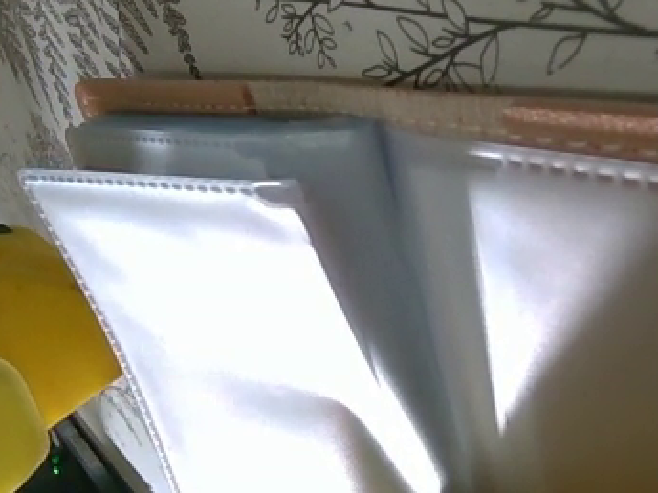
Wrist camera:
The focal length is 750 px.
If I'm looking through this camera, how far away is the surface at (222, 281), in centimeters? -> 9.2
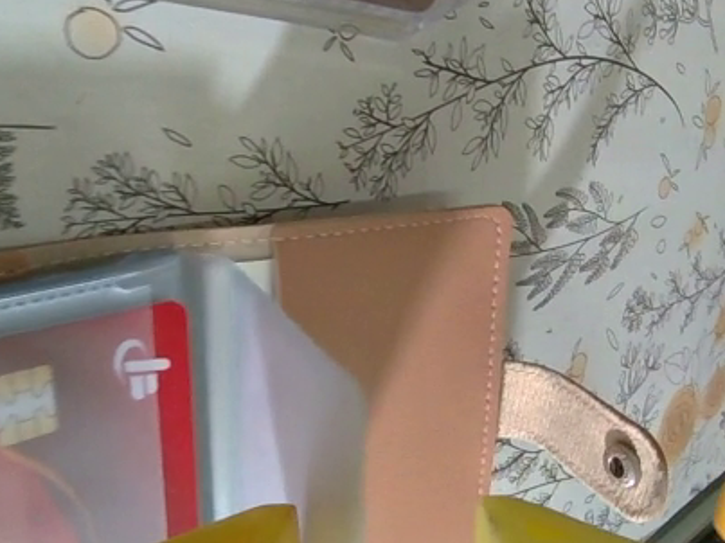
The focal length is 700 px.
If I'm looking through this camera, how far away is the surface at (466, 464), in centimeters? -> 16.8
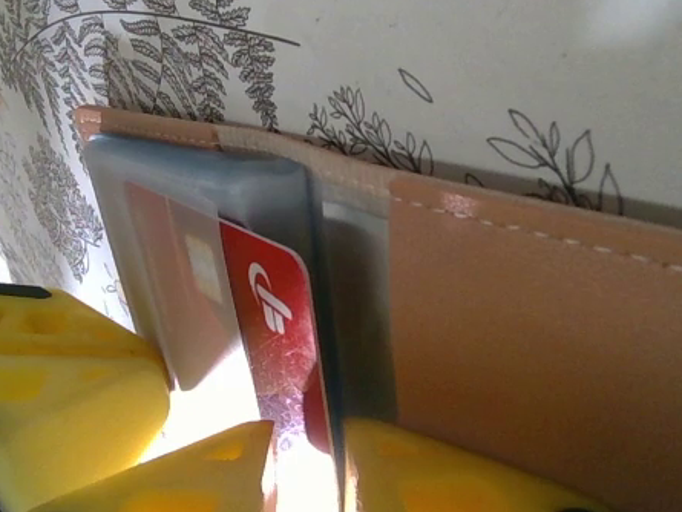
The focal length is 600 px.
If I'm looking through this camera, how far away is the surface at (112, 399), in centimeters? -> 11.9
